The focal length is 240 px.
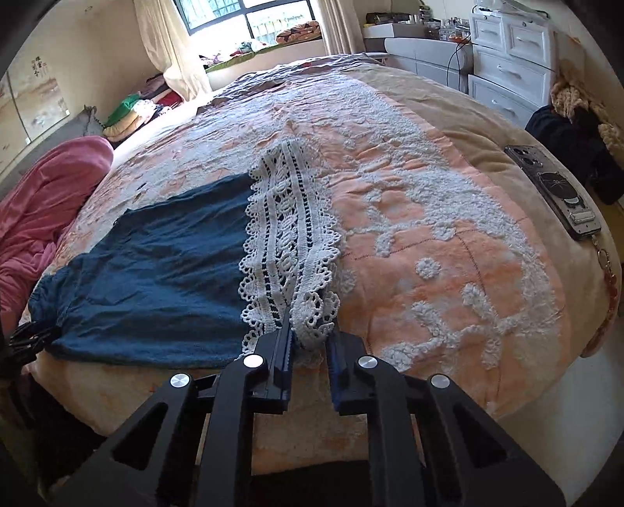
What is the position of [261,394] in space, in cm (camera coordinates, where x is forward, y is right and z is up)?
(6.5, -1.5, -4.3)

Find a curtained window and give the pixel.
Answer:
[249,19]

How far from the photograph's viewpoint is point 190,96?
75.87 inches

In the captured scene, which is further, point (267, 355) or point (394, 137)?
point (394, 137)

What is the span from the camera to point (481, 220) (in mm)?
143

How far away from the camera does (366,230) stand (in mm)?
169

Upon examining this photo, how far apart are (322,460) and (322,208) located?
0.16m

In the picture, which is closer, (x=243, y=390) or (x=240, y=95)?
(x=243, y=390)

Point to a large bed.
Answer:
(449,129)

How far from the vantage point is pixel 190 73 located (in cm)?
176.6

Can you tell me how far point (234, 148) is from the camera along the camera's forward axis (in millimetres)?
362

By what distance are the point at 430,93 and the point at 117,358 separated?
57.5 cm

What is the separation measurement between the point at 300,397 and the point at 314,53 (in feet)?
9.98

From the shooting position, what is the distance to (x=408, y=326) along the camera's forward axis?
0.12 metres

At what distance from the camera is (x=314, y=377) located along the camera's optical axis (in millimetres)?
118

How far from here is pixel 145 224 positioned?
0.817 feet

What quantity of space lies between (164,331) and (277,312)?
88mm

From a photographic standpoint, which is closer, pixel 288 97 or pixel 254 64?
pixel 288 97

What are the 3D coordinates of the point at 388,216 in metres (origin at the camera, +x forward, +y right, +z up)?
(0.175, 0.060, 0.031)
